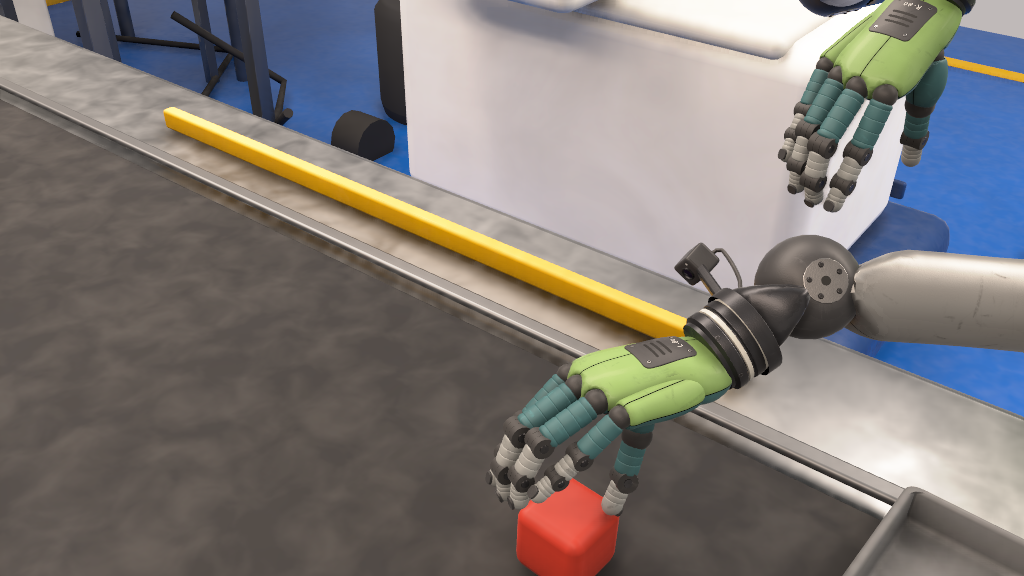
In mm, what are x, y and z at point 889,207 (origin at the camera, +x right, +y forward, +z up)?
(1007, 2507, 215)

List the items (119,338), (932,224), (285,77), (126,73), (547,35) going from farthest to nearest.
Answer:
(285,77) → (932,224) → (547,35) → (126,73) → (119,338)

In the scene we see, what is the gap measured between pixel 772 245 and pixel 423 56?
960mm

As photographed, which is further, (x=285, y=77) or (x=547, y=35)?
(x=285, y=77)

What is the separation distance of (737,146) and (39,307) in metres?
1.315

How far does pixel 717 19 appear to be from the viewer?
5.893ft

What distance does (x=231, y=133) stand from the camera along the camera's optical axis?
1318mm

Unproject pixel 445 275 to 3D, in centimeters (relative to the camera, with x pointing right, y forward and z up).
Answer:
(-7.7, 108.8, 1.4)

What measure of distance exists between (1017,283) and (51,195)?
1.105 metres

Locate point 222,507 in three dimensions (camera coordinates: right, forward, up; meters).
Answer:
(-0.239, 0.775, -0.181)

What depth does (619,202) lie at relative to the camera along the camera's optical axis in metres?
2.111

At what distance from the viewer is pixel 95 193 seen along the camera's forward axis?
1.218 m

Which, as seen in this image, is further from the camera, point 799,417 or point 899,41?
point 799,417

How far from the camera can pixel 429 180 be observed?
247.5 cm

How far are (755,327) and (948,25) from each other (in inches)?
11.15

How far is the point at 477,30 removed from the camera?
7.035ft

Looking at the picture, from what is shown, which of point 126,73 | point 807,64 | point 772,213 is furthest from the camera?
point 772,213

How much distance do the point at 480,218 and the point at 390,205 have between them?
0.387 feet

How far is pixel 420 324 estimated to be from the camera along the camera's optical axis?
0.988 metres

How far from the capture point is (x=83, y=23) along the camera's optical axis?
2386 mm

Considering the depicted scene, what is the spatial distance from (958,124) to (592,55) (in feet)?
7.051

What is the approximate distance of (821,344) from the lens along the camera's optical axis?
3.235 ft
